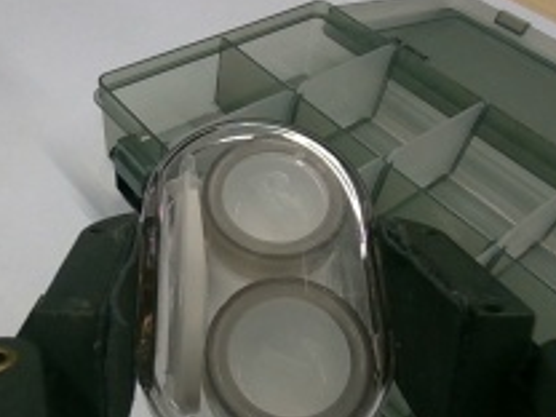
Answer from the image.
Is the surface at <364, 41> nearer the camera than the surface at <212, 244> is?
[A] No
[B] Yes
[A]
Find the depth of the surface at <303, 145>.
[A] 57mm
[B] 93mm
[B]
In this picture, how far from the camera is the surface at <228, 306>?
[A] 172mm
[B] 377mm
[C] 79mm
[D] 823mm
[C]
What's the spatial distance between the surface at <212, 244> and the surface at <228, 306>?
10mm.
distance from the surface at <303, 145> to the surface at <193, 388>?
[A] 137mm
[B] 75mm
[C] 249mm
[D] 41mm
[D]
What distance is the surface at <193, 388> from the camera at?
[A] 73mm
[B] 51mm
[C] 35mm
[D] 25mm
[A]
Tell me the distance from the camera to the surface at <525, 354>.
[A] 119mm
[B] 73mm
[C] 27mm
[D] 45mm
[B]
